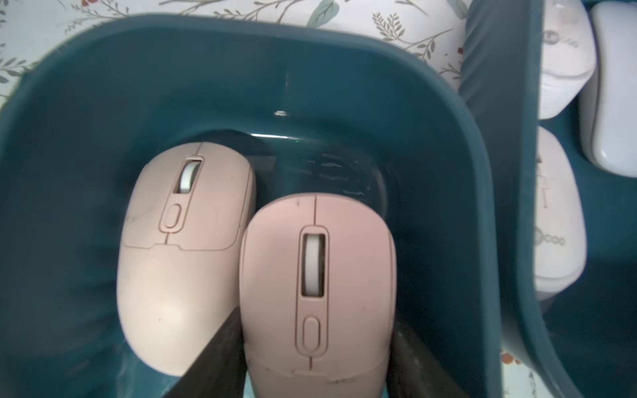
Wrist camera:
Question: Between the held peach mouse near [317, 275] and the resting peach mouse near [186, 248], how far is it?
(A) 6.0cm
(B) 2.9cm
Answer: A

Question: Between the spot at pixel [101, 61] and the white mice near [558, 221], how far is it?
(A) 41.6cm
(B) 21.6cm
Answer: B

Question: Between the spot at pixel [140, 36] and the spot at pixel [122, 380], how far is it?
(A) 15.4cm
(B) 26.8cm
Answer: A

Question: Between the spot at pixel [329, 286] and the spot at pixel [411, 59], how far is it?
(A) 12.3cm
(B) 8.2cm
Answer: B

